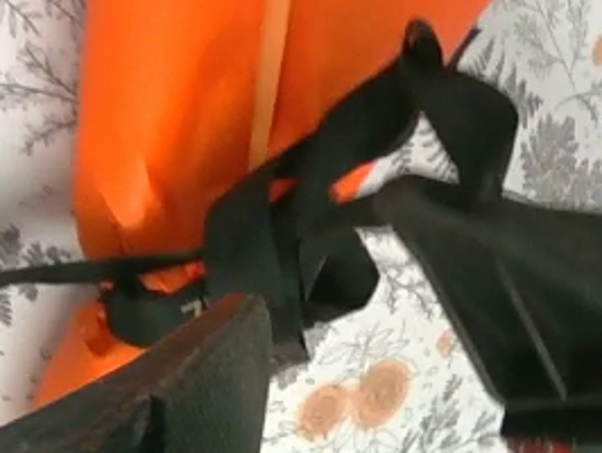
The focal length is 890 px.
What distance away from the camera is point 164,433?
0.10 metres

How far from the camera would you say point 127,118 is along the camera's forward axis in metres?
0.30

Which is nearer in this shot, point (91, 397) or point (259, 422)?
point (91, 397)

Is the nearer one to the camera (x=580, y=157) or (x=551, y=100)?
(x=551, y=100)

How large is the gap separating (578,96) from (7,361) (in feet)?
1.17

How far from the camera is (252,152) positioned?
33.0cm

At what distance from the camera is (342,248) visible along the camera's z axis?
1.139 feet

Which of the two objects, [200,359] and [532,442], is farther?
[532,442]

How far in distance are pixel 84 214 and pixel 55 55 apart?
57 millimetres

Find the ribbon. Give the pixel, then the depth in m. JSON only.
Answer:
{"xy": [293, 225], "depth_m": 0.303}

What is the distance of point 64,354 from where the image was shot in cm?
32.6

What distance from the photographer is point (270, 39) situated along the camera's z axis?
32.0 cm

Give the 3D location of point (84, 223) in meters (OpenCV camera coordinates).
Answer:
(-0.072, -0.001, 0.314)

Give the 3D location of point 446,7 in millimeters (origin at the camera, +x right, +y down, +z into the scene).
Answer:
(59, -89, 354)

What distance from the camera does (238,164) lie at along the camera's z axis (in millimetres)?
329

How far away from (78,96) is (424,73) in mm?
144

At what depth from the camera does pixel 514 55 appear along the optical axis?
0.48 metres

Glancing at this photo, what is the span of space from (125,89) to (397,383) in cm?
26.0
